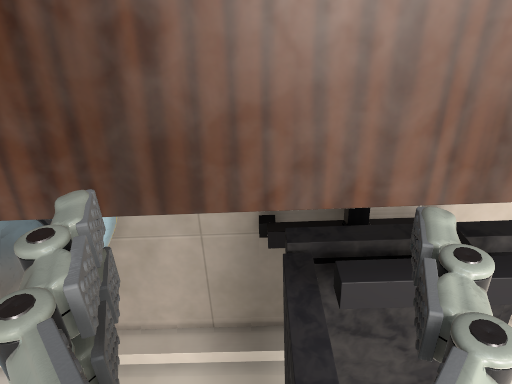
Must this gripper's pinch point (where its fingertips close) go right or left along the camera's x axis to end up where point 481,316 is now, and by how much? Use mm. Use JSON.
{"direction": "right", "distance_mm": 54}

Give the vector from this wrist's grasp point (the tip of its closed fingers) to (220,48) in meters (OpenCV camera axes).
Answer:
(-0.035, -0.152, 0.205)

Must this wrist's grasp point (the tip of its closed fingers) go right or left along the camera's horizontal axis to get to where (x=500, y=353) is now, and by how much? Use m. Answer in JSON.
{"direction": "right", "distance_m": 0.053}

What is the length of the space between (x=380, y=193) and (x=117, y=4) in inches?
12.96

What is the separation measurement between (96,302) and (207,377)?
1.608m

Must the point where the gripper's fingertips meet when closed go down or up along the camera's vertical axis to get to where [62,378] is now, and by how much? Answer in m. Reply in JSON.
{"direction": "down", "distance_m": 0.018}

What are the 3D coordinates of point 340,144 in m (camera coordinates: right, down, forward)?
(0.090, -0.051, 0.393)

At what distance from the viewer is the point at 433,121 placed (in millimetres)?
381

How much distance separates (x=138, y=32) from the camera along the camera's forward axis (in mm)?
344

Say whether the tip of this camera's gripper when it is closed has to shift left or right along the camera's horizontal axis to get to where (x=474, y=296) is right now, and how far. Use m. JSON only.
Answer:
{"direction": "right", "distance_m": 0.058}

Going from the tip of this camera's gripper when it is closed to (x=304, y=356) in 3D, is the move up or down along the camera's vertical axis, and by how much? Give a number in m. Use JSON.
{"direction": "down", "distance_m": 0.223}

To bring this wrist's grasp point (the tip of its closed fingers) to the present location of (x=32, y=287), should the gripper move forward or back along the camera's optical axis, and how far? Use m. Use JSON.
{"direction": "back", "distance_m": 0.056}

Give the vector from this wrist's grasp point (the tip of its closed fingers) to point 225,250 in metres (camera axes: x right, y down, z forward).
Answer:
(-0.118, 0.209, 1.270)

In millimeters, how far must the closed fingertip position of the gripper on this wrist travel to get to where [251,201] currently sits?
281

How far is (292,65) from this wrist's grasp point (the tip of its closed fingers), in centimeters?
25.5

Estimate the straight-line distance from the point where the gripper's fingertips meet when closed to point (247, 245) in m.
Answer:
1.273

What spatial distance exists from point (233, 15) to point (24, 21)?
194 millimetres

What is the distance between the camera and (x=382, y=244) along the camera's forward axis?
0.767 meters

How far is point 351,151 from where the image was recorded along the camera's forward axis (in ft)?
1.302

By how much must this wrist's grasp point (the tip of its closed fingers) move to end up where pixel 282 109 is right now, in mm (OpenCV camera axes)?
(26, -100, 232)
